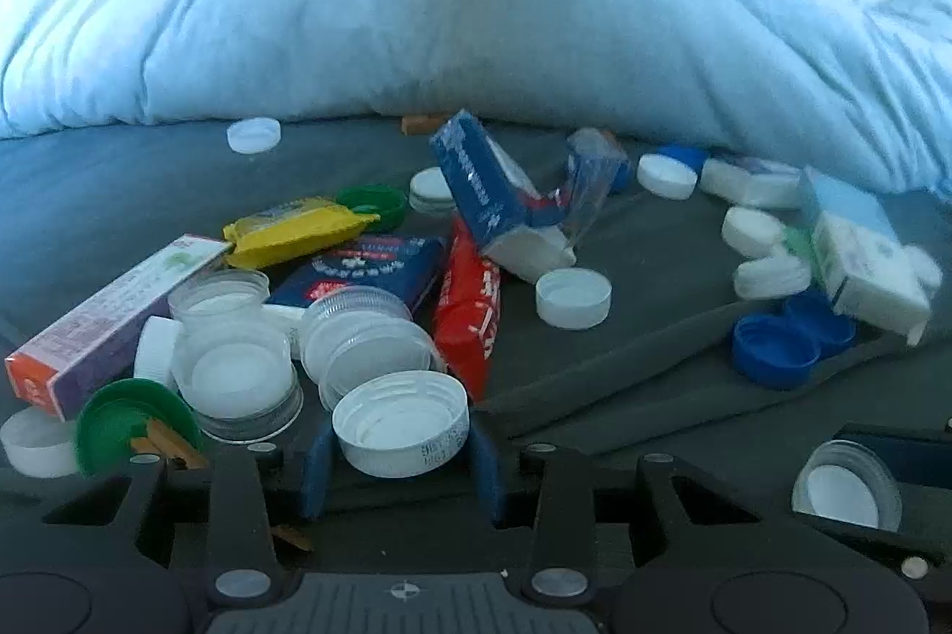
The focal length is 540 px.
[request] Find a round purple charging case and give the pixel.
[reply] The camera can't see the round purple charging case from here.
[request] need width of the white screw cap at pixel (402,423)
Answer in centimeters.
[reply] 3.4cm
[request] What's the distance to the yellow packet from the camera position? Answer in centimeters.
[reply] 21.7cm
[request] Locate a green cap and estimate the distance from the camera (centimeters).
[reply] (133,425), 13.9cm
